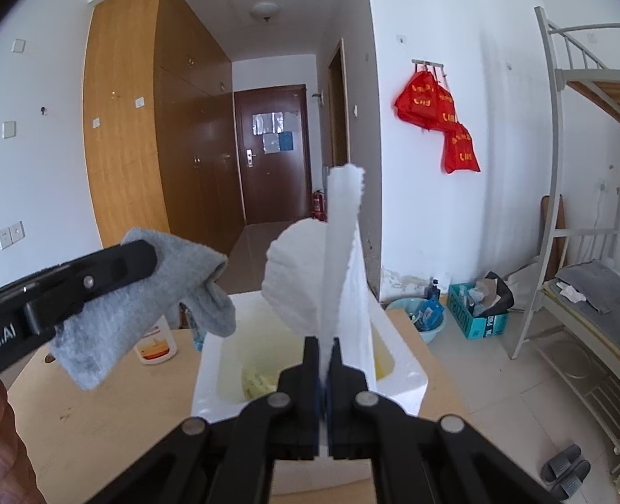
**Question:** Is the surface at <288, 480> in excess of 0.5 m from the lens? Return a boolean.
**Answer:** False

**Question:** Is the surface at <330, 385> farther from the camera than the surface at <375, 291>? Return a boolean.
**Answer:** False

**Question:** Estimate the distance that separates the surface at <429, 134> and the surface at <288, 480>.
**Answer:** About 1.60 m

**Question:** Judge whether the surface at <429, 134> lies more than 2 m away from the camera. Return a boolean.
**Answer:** False

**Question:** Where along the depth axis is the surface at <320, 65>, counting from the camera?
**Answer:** About 2.97 m

